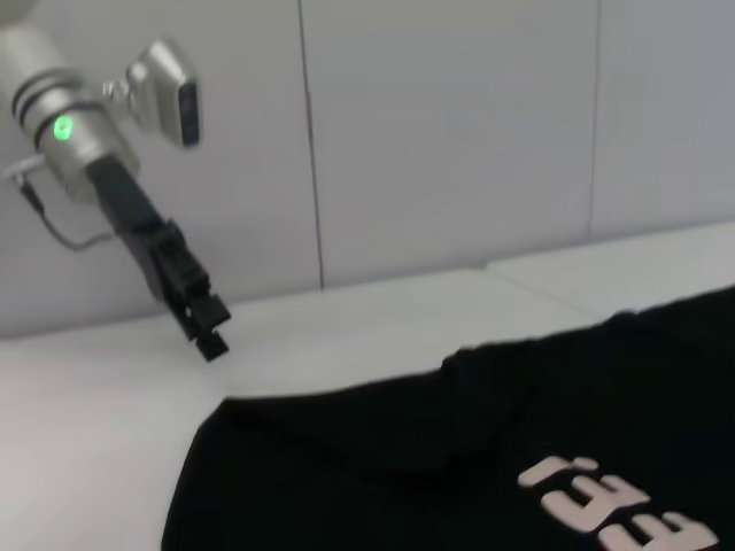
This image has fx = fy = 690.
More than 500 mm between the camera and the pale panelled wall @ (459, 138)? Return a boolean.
True
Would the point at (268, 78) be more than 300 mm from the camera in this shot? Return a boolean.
True
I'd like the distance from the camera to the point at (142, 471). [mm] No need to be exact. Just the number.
452
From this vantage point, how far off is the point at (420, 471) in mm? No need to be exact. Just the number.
424
